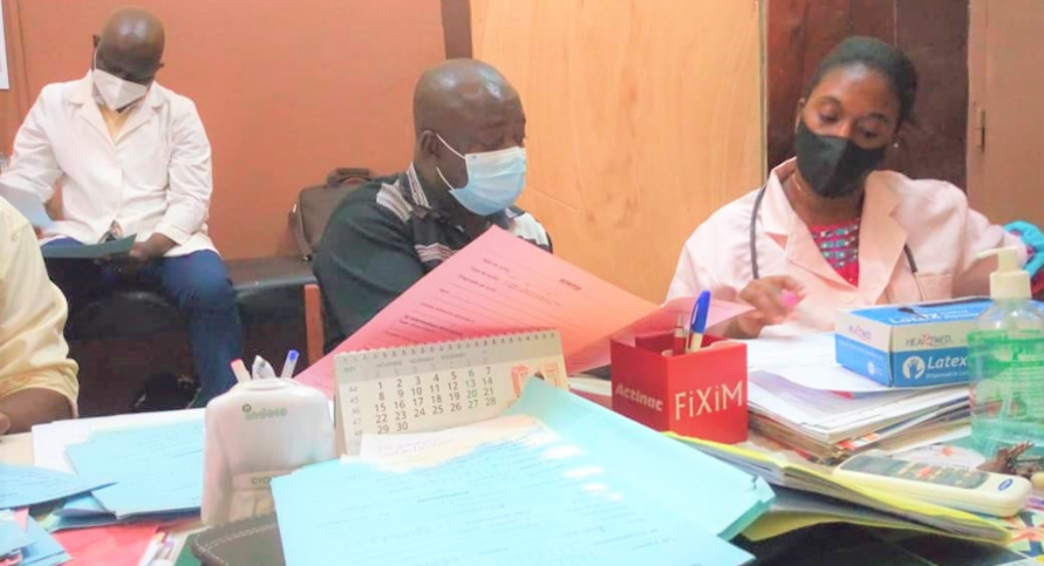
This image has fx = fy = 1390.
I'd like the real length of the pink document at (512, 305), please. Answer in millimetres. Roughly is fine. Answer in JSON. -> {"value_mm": 387}
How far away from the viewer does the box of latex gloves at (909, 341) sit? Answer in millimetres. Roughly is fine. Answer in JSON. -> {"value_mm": 1278}
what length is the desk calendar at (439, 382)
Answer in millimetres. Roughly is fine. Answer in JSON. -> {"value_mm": 194}
